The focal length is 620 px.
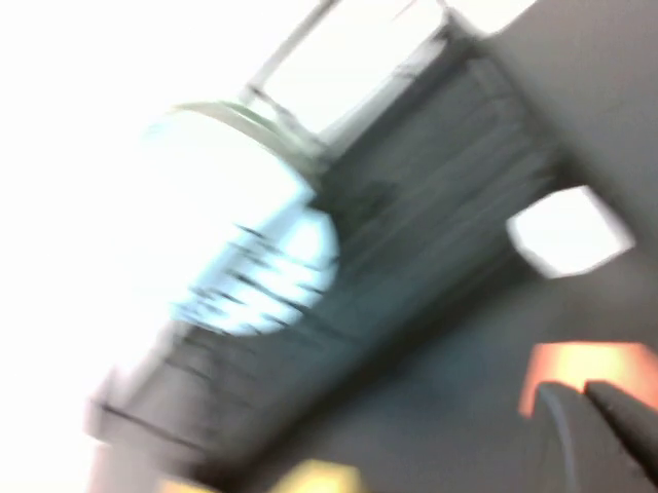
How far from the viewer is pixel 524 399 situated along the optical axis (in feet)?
1.16

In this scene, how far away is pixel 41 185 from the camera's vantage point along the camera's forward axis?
26.65 inches

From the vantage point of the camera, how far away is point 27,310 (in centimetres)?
77.9

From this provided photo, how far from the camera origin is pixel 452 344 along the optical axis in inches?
16.40

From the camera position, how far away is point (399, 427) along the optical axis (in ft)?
1.37

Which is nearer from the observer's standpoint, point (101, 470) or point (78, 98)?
point (78, 98)

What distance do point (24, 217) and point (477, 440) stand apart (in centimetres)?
56.1

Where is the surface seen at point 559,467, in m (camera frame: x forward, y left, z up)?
(0.099, -0.037, -0.033)

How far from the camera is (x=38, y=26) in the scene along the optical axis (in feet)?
1.89

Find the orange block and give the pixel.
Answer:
(591, 364)

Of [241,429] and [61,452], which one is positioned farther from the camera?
[61,452]

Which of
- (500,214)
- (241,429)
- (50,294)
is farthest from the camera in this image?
(50,294)

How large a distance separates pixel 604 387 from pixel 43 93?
2.058ft

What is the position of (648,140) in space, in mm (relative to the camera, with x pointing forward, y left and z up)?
(382, -195, 73)

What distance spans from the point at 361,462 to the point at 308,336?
12.2 centimetres

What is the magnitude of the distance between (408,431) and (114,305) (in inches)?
19.52

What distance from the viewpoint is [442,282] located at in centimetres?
43.0

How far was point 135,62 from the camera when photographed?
0.60 m
